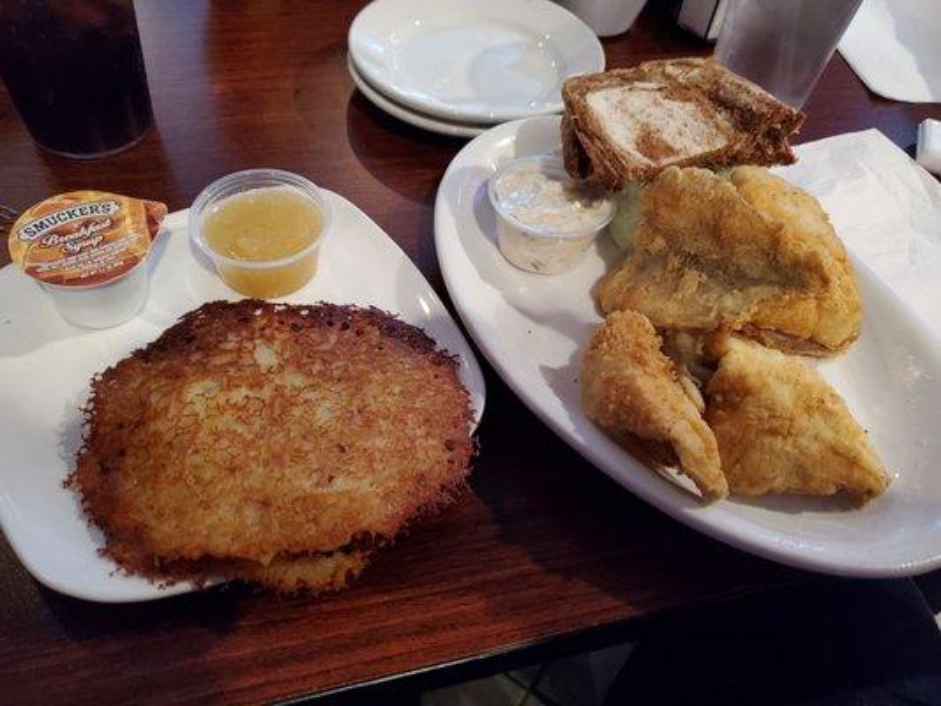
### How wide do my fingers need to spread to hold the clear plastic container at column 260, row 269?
6 centimeters

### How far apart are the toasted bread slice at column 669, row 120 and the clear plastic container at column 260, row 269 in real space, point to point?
21 centimeters

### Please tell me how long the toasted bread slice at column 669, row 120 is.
12 centimeters

